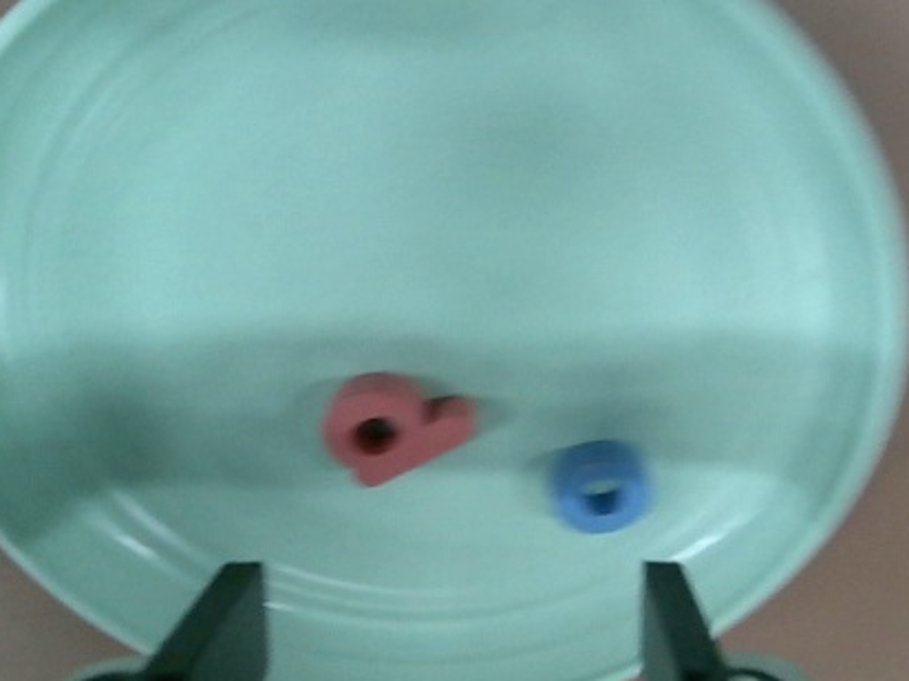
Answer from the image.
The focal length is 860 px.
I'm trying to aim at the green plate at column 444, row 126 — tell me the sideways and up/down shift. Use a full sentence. Depth aside, aligning with the green plate needs a move of 0.2 centimeters left and 9.1 centimeters up.
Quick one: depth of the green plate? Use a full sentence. The photo places the green plate at a depth of 17.0 centimeters.
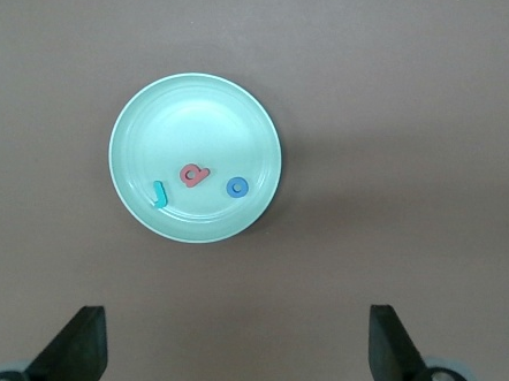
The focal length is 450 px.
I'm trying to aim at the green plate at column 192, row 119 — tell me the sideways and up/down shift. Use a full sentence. Depth aside, aligning with the green plate needs a move of 7.8 centimeters left and 6.3 centimeters up.
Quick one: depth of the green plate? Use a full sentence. The photo places the green plate at a depth of 52.5 centimeters.
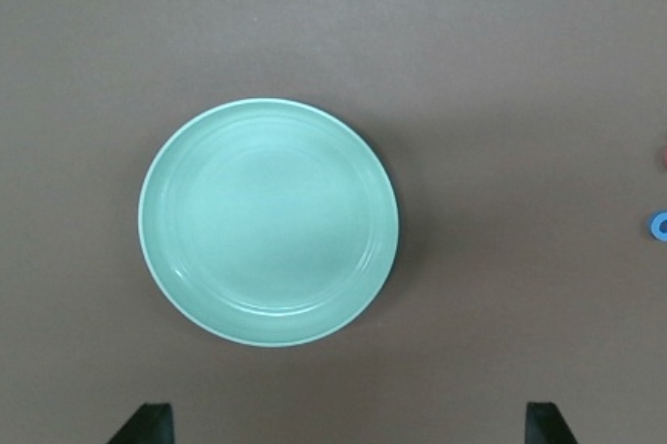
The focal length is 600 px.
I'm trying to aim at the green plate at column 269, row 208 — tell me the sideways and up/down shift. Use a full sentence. Depth aside, aligning with the green plate needs a move of 8.5 centimeters left and 2.1 centimeters up.
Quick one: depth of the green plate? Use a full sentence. The photo places the green plate at a depth of 47.5 centimeters.
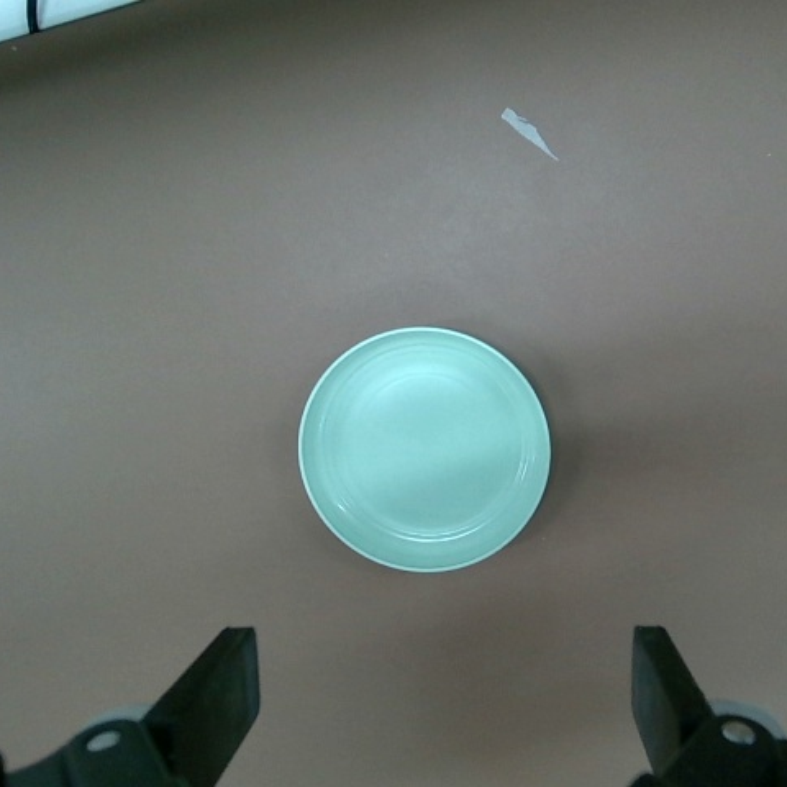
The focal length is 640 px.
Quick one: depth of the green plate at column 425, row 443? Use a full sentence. The photo places the green plate at a depth of 51.9 centimeters.
